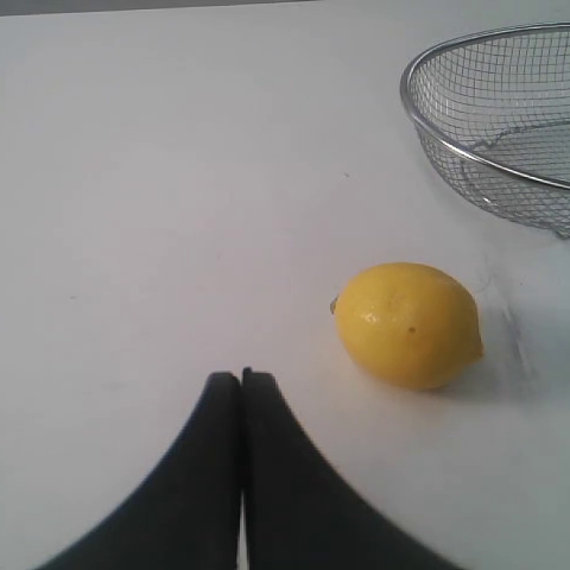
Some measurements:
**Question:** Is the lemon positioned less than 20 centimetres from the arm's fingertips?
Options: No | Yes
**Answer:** Yes

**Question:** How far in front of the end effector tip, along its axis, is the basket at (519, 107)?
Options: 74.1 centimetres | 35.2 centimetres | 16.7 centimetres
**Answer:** 35.2 centimetres

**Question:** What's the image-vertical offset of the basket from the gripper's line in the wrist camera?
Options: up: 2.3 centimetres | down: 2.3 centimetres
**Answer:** up: 2.3 centimetres

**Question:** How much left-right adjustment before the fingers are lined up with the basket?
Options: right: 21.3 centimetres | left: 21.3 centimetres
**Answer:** right: 21.3 centimetres

